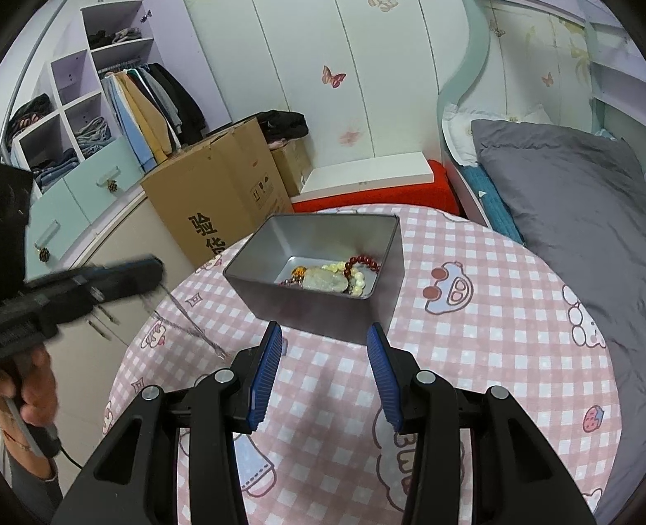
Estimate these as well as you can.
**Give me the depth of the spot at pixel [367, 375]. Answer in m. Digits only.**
0.184

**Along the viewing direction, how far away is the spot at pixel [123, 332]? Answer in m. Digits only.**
0.719

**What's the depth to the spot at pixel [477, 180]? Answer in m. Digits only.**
0.822

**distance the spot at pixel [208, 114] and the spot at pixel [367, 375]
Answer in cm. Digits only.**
149.4

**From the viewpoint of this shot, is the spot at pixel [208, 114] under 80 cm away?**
no

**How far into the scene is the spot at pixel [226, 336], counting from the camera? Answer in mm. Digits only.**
254

